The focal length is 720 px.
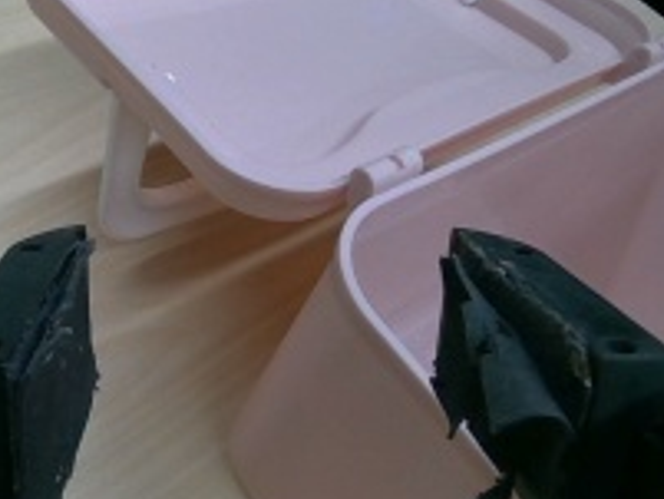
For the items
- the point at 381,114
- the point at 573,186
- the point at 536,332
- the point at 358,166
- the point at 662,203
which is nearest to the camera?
the point at 536,332

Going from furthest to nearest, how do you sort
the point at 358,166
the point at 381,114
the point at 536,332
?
the point at 381,114 → the point at 358,166 → the point at 536,332

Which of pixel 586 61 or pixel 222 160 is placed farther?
pixel 586 61

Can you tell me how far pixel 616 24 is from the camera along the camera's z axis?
0.313m

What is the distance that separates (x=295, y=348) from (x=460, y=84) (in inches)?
4.94

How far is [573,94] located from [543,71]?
1.5cm

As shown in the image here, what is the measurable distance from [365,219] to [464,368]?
3.45 inches

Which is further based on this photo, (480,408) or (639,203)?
(639,203)

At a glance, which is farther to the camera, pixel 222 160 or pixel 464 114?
pixel 464 114

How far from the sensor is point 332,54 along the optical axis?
0.924 feet

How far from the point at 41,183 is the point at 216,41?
0.106 meters

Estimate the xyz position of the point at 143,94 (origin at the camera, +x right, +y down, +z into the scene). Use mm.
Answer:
(-55, -46, 204)

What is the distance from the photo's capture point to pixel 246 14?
0.927ft

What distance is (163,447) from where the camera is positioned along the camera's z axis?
0.257m

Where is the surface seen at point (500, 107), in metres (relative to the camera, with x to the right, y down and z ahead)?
(0.056, -0.048, 0.257)

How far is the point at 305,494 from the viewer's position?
22.2cm

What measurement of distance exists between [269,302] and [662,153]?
0.172 metres

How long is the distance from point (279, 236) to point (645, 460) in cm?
26.5

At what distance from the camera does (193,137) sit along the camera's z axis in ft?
0.631

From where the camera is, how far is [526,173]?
253 mm

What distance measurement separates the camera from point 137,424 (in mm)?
257

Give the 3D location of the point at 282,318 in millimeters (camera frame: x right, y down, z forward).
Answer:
(-22, 30, 310)

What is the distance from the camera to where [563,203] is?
30.3 cm
